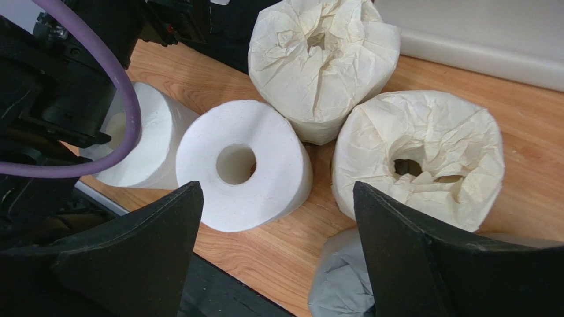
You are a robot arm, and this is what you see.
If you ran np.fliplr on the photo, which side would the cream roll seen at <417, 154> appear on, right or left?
left

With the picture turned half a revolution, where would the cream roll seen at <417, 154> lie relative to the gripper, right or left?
left

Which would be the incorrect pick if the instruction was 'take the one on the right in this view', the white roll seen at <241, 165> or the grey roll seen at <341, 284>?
the white roll

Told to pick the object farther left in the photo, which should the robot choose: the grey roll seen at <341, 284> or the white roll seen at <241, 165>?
the white roll

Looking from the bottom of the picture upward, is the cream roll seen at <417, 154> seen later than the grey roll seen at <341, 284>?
yes

